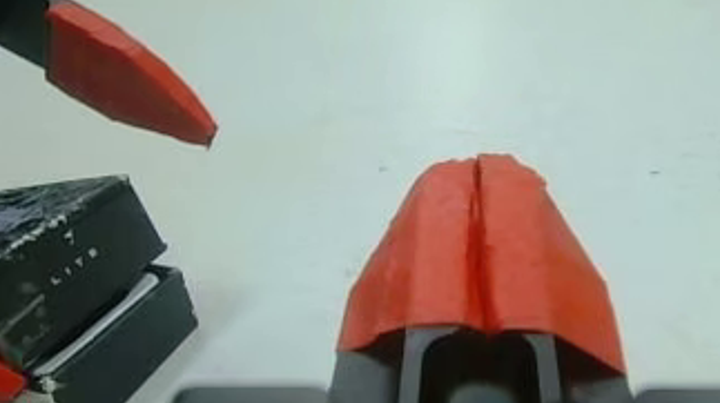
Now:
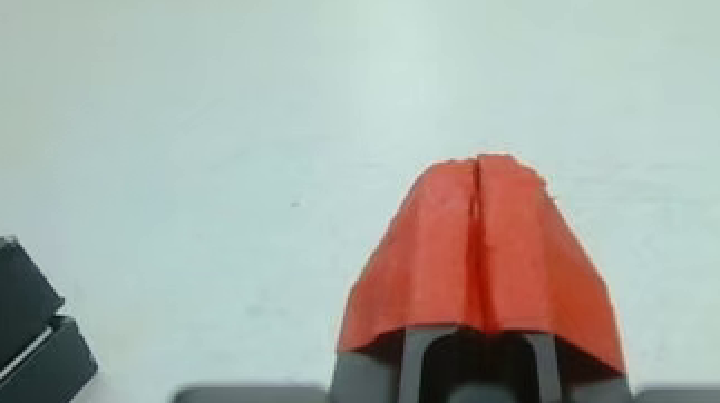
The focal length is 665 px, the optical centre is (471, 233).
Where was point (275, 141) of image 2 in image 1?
[359, 104]
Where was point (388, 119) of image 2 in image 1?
[475, 86]
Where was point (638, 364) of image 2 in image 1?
out of view
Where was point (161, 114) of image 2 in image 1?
[243, 74]
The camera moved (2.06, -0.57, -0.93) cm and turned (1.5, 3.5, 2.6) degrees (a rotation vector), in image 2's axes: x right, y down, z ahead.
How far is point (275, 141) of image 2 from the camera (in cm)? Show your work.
Match in image 1: (359, 104)
Lens distortion: small
Without the rotation = (359, 104) rotated by (-1.5, -3.5, -2.6) degrees = (312, 127)
Parallax in x = 312 - 275 = 37 px
Pixels from centre = 312 - 471 = -159 px
Depth = (focal length × move right - pixels from centre × move ahead) / parallax = (665 × 2.06 - (-159) × (-0.93)) / 37 = (1369.9 - 147.87) / 37 = 1222.03 / 37 = 33.0 cm
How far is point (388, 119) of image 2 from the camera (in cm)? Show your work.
Match in image 1: (475, 86)
Lens distortion: small
Without the rotation = (475, 86) rotated by (-1.5, -3.5, -2.6) degrees = (428, 105)
Parallax in x = 428 - 388 = 40 px
Pixels from centre = 428 - 471 = -43 px
Depth = (focal length × move right - pixels from centre × move ahead) / parallax = (665 × 2.06 - (-43) × (-0.93)) / 40 = (1369.9 - 39.99) / 40 = 1329.91 / 40 = 33.2 cm
